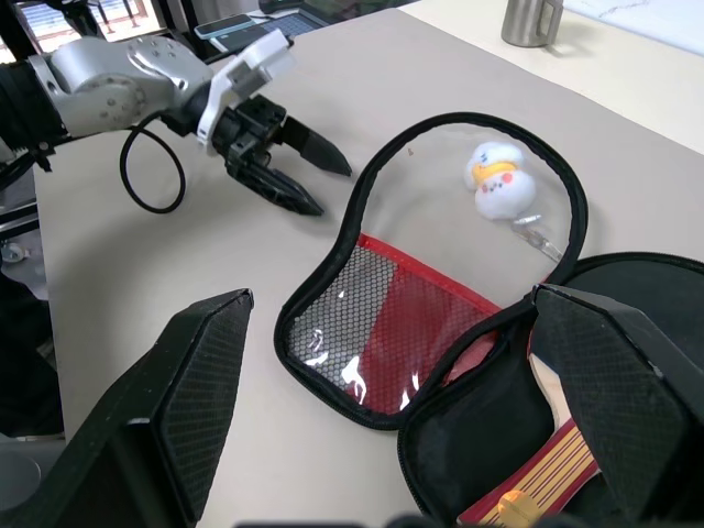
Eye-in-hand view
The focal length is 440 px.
For this image, is the camera closer to the point at (582,365) or not, when compared with the point at (197,223)? Reply YES or NO. YES
Could you estimate how far the point at (576,506) is from the camera? 0.215 metres
From where this photo was taken, how far away is the point at (160,53)? 0.341 metres
